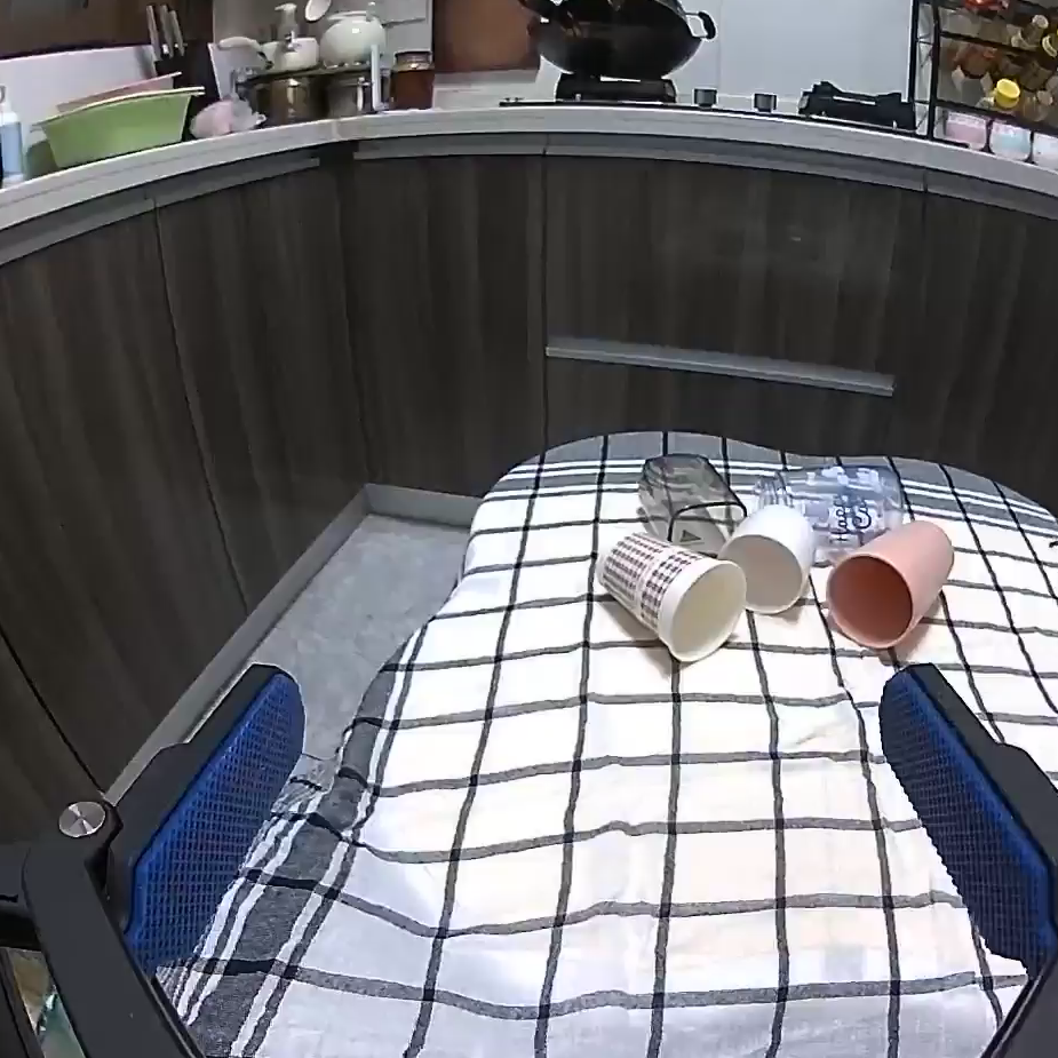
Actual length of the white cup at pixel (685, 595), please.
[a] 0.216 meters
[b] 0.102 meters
[b] 0.102 meters

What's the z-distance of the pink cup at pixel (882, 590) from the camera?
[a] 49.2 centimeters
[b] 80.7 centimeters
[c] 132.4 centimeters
[a] 49.2 centimeters

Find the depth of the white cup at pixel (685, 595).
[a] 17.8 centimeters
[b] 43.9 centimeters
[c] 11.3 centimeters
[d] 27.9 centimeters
[b] 43.9 centimeters

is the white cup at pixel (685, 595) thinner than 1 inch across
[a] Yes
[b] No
[b] No

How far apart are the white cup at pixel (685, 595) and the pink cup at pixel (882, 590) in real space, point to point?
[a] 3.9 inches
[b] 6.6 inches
[b] 6.6 inches

